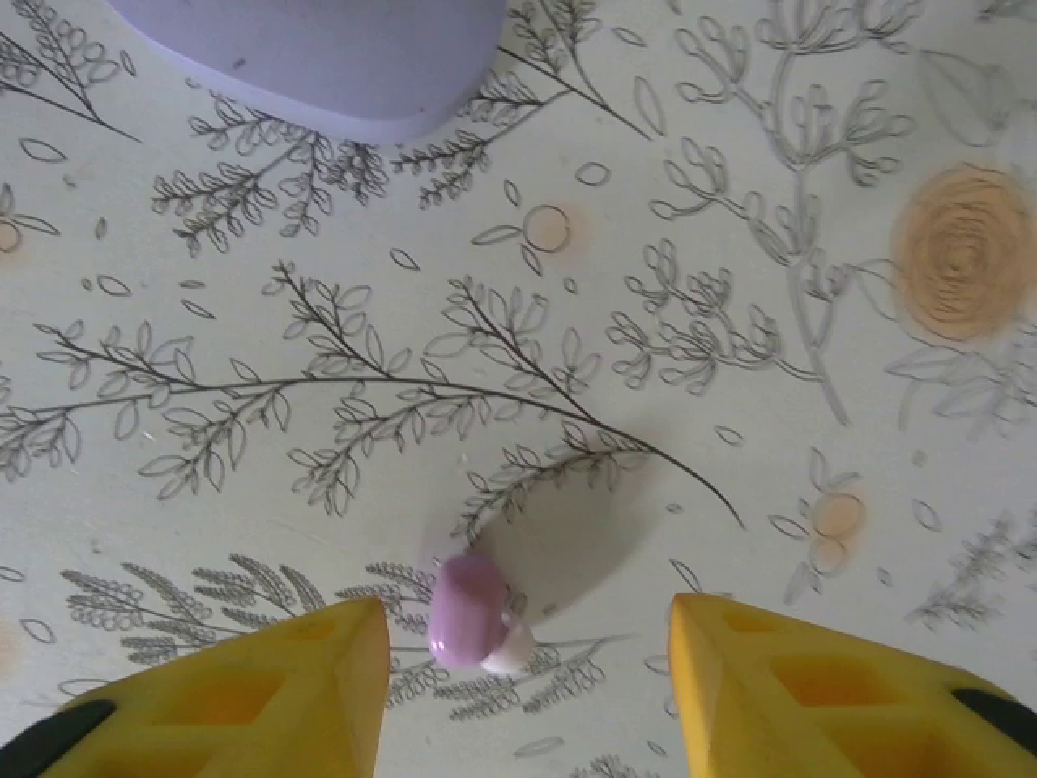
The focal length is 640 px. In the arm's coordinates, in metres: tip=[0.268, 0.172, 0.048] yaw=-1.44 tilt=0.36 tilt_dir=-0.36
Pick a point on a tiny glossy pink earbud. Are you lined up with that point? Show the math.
Tiny glossy pink earbud: pixel (473, 631)
Going straight down, the gripper lands at: (496, 540)
Error right in the picture ≈ -0.007 m
Error up in the picture ≈ -0.012 m
Picture right, in the arm's axes = (cos(yaw), sin(yaw)) = (cos(-1.44), sin(-1.44)) = (0.130, -0.991)
Picture up, in the arm's axes = (-sin(yaw), cos(yaw)) = (0.991, 0.130)
Move = error right × picture right + error up × picture up = -0.007 × (0.130, -0.991) + (-0.012) × (0.991, 0.130) = (-0.013, 0.005) m
Target = tip + move = (0.268, 0.172) + (-0.013, 0.005) = (0.255, 0.177) m
Distance to move = √((-0.013)² + 0.005²) = 0.014 m
Lined up (within 0.02 m)? 0.014 < 0.02, so yes
